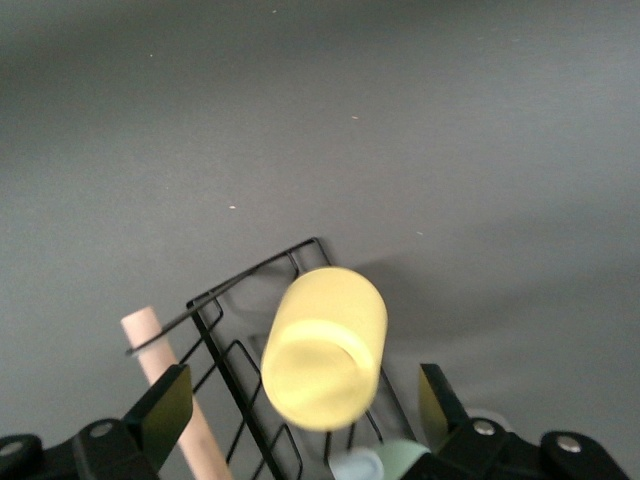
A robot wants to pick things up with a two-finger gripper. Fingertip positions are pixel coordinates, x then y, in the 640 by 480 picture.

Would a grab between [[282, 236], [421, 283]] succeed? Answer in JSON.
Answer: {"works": false, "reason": "misses"}

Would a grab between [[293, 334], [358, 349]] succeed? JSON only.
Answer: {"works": false, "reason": "too_narrow"}

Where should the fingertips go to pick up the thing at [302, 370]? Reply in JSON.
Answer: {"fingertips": [[255, 325], [397, 358]]}

